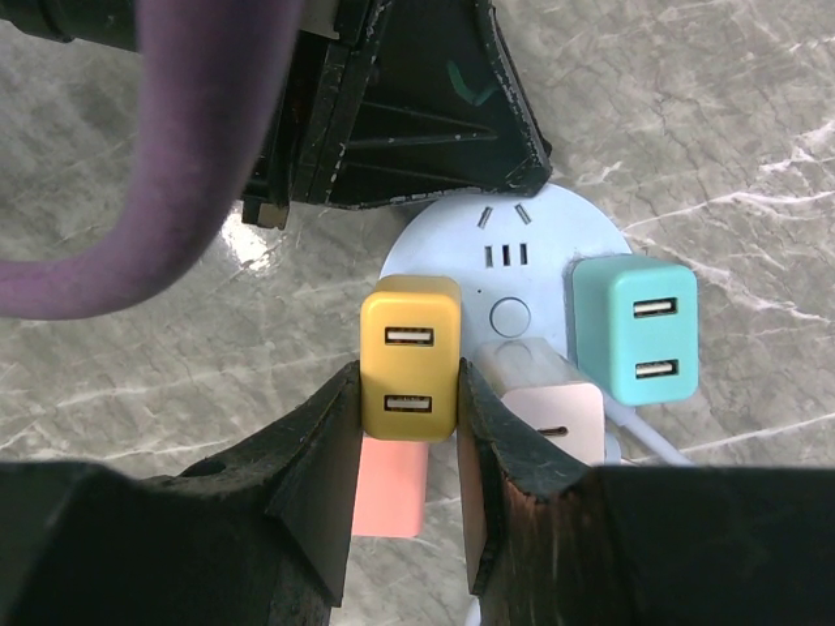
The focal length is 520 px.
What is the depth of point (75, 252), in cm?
21.1
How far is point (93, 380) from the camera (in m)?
0.219
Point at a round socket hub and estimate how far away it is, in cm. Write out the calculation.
Location: (504, 235)
Opposite edges: (419, 214), (563, 300)
Span in pixels = sqrt((563 - 419)^2 + (300 - 214)^2) = 168 px
Real span ≈ 6.2 cm
Depth = focal length * real span / span in pixels = 520 * 6.2 / 168 = 19.2 cm
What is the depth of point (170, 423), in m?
0.223
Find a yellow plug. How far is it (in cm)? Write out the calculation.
Location: (411, 333)
Opposite edges: (360, 356), (458, 360)
Span in pixels = sqrt((458 - 360)^2 + (360 - 356)^2) = 98 px
Real span ≈ 2.5 cm
Depth = focal length * real span / span in pixels = 520 * 2.5 / 98 = 13.3 cm
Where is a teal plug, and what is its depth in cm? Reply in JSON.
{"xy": [636, 342], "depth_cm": 14.4}
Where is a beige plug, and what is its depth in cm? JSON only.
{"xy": [548, 398], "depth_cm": 13.6}
